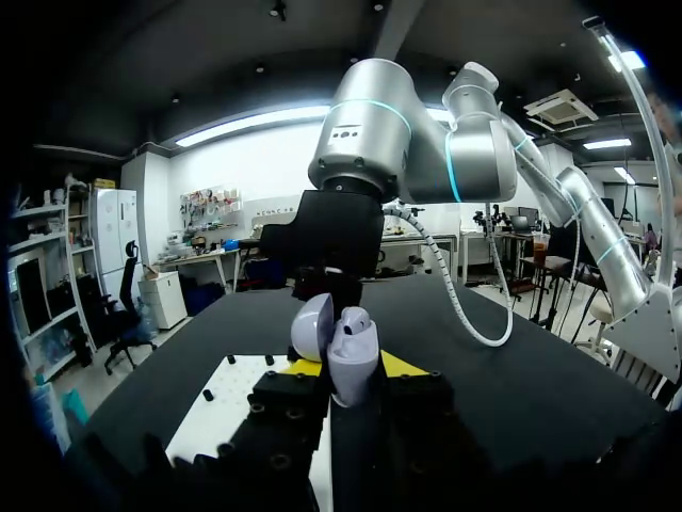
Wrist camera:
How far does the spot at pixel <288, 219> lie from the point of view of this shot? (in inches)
The spot at pixel <288, 219> sits about 113.6 inches away.
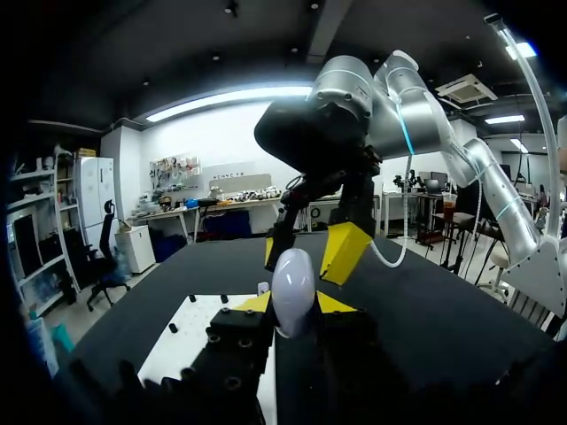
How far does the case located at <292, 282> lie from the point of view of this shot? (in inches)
The case located at <292, 282> sits about 3.9 inches away.
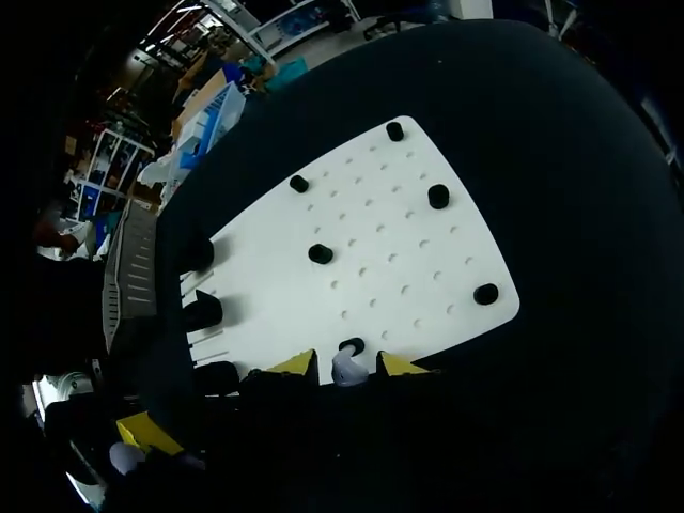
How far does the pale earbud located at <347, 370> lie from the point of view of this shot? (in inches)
The pale earbud located at <347, 370> sits about 3.7 inches away.
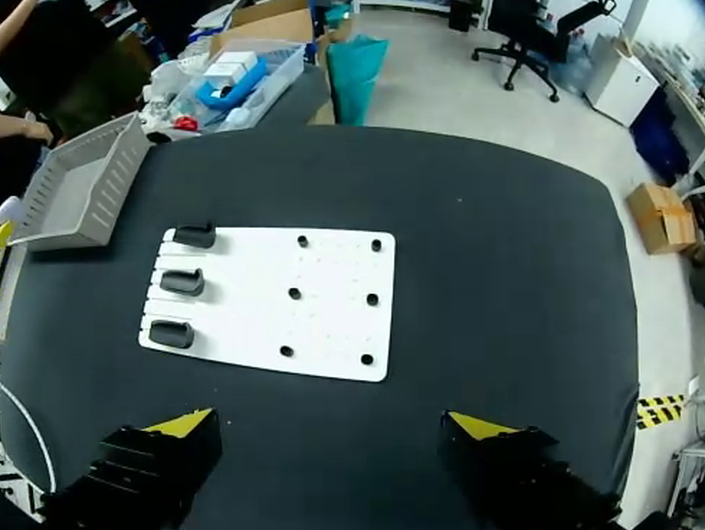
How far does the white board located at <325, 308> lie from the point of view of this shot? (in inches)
The white board located at <325, 308> sits about 12.1 inches away.
